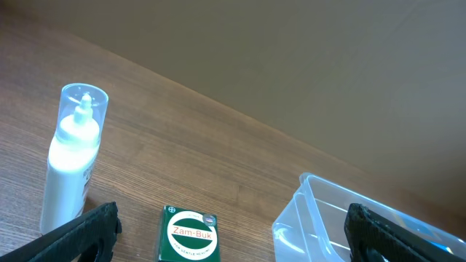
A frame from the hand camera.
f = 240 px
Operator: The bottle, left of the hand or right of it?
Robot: left
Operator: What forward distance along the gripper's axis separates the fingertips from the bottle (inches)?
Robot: 2.7
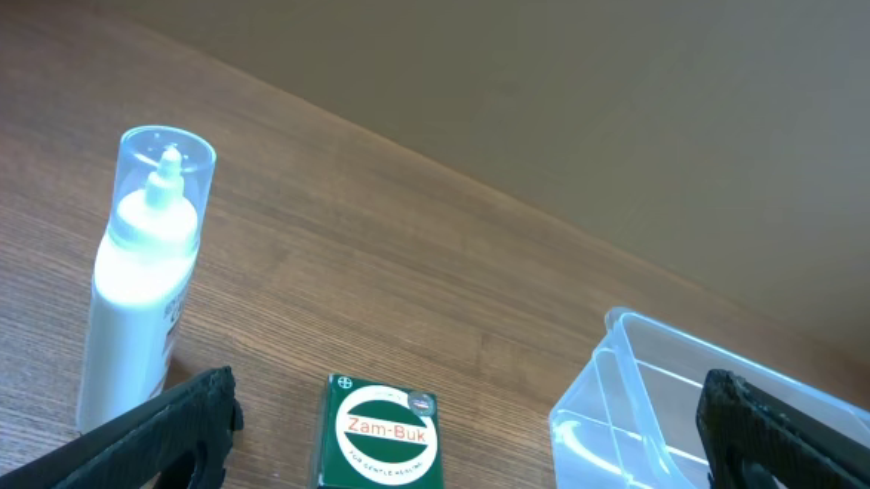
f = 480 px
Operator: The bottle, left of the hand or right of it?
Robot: left
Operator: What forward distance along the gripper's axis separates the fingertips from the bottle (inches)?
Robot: 2.7
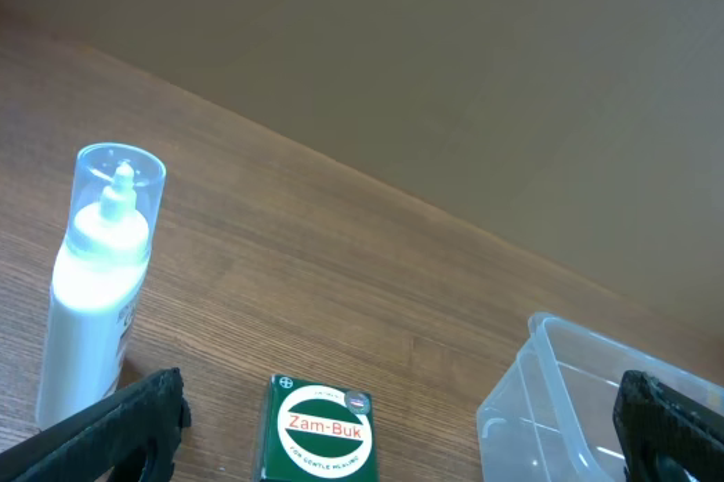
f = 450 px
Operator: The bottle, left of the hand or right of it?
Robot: left
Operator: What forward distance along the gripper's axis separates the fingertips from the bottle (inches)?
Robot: 2.7
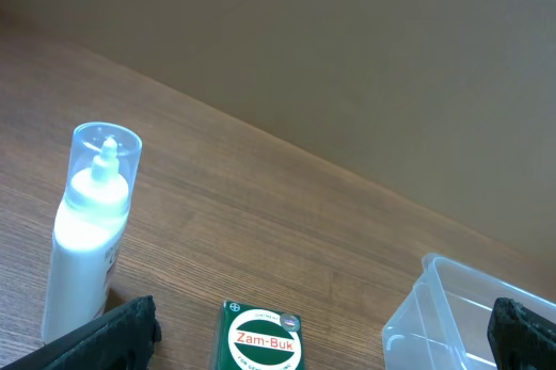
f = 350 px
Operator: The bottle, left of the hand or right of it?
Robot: left
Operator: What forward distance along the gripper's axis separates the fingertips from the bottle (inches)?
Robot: 2.7
